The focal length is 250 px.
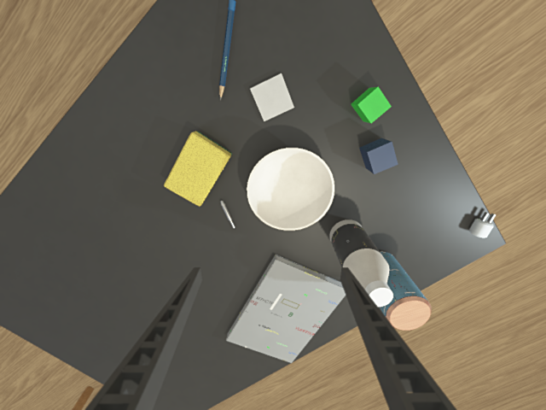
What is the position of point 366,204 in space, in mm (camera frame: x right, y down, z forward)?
(161, -1, 427)

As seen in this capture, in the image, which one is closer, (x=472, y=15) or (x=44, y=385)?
(x=472, y=15)

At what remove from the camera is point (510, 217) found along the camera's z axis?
4.387ft

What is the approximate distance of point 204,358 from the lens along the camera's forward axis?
578mm

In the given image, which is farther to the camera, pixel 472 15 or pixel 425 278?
pixel 472 15

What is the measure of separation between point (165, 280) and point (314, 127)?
1.306 feet

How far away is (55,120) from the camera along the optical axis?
3.740ft

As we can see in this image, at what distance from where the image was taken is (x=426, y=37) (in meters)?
1.017

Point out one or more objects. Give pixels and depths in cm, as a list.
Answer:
- tile (272, 97): 35.6 cm
- bowl (290, 189): 41.1 cm
- block (371, 104): 33.5 cm
- bottle (362, 260): 33.7 cm
- pencil (227, 45): 32.9 cm
- sponge (197, 168): 37.5 cm

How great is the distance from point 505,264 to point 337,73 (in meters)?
1.770

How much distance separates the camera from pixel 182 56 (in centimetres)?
34.0

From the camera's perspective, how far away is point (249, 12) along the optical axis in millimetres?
321

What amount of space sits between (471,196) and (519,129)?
3.768 ft

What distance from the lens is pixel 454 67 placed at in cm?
105.9

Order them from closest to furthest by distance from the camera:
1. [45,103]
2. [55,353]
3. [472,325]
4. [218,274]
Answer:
[218,274] < [55,353] < [45,103] < [472,325]

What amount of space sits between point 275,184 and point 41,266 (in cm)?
47.9

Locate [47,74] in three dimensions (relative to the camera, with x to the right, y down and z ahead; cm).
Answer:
(-97.1, -56.0, 106.8)

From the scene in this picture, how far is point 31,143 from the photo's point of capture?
46.53 inches
